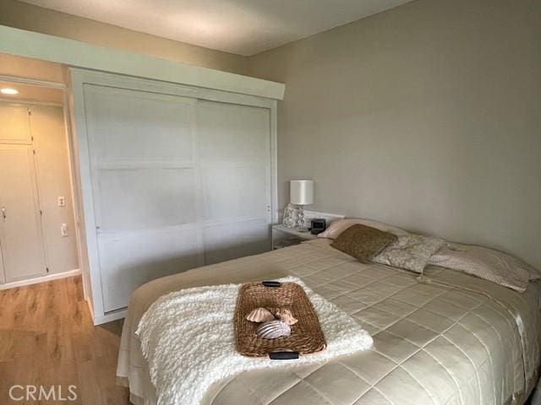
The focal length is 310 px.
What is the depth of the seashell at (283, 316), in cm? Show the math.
Endpoints: (273, 310), (297, 322)
Actual size ≈ 11.5 cm
Size in pixels = √((297 - 273)² + (322 - 310)²) = 27 px
Depth = focal length × actual size / size in pixels = 310 × 11.5 / 27 = 132.0 cm
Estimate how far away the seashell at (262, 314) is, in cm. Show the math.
Endpoints: (246, 319), (271, 312)
Actual size ≈ 11.3 cm
Size in pixels = √((271 - 246)² + (319 - 312)²) = 26 px
Depth = focal length × actual size / size in pixels = 310 × 11.3 / 26 = 134.7 cm
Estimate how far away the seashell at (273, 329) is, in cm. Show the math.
Endpoints: (256, 332), (290, 326)
Actual size ≈ 13.9 cm
Size in pixels = √((290 - 256)² + (332 - 326)²) = 35 px
Depth = focal length × actual size / size in pixels = 310 × 13.9 / 35 = 123.1 cm
